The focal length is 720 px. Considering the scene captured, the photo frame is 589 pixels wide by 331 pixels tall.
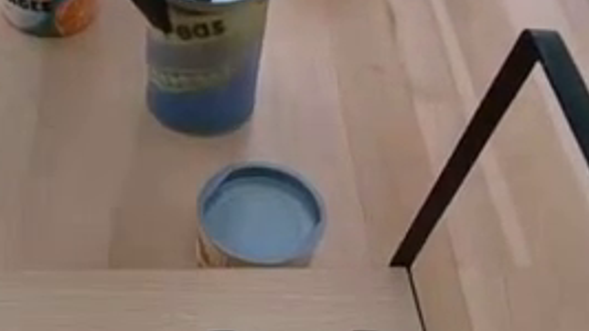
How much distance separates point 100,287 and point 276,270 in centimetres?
7.9

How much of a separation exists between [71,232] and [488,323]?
0.730ft

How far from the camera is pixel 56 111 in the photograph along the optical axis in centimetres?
42.0

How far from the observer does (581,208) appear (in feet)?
1.45

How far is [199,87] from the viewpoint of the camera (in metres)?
0.39

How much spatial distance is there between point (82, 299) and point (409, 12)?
1.133 ft

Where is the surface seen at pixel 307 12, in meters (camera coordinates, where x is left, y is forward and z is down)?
(-0.008, 0.524, -0.107)

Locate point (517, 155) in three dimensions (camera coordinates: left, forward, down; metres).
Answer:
(-0.137, 0.463, -0.005)

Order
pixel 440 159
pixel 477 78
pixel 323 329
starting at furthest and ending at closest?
pixel 477 78 → pixel 440 159 → pixel 323 329

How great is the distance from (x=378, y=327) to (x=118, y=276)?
0.12 meters

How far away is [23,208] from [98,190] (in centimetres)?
4.1

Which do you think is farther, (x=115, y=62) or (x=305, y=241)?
(x=115, y=62)

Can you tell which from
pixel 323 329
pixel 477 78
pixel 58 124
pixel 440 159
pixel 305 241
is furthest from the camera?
pixel 477 78

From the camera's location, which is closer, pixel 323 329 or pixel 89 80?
pixel 323 329

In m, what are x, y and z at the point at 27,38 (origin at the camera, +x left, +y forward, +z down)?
(0.172, 0.458, -0.081)

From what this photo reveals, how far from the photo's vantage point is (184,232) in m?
0.38

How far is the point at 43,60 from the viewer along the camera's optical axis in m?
0.45

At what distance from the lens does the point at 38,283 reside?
29.4 cm

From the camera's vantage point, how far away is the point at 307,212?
1.222 feet

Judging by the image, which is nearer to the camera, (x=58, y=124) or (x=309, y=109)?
(x=58, y=124)

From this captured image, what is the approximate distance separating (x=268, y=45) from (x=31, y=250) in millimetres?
218

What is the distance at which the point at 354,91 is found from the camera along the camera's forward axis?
1.564 ft

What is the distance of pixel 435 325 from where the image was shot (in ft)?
1.21
